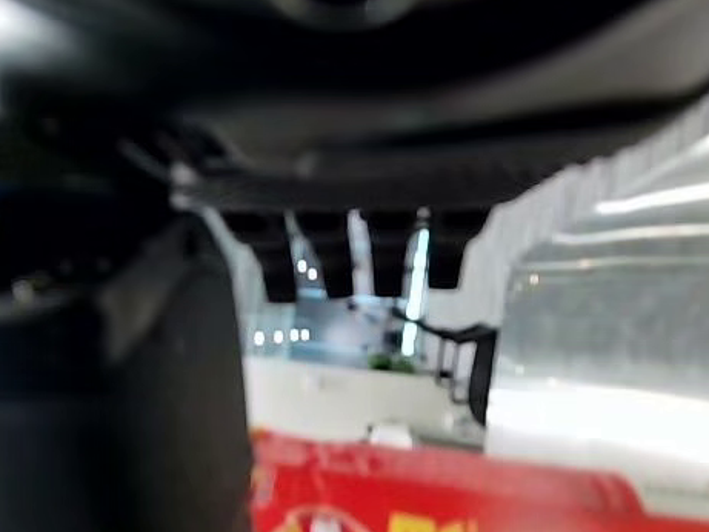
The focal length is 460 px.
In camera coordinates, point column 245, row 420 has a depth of 91 mm.
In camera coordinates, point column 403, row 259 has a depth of 127 mm.
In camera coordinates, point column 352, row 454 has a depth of 147 mm.
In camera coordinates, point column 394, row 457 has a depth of 148 mm.
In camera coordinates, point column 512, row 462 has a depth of 150 mm.
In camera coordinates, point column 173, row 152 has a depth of 64 mm.
